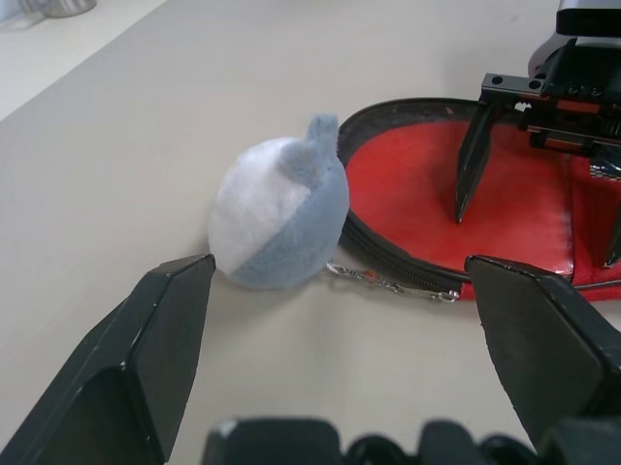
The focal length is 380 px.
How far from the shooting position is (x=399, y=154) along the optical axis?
26.1 cm

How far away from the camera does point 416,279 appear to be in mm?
198

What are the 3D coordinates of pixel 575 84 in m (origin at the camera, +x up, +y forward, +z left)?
(0.074, 0.182, -0.129)

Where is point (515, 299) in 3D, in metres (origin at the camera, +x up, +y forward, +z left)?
(-0.014, 0.081, -0.044)

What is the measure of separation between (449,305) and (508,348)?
4.67 inches

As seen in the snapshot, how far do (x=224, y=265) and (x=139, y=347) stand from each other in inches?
4.73

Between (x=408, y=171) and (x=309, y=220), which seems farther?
(x=408, y=171)

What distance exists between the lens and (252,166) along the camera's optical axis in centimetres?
17.1

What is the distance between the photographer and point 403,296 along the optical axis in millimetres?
202

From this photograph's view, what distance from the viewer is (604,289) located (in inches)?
7.42

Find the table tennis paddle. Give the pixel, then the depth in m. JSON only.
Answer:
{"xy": [408, 195], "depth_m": 0.235}

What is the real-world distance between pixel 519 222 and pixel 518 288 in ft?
0.520

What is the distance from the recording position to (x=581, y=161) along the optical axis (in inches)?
9.29

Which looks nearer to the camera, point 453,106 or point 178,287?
point 178,287

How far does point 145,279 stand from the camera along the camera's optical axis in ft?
0.249

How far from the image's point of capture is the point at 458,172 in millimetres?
223

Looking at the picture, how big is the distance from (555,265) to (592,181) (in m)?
0.068

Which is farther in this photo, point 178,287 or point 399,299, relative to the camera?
point 399,299
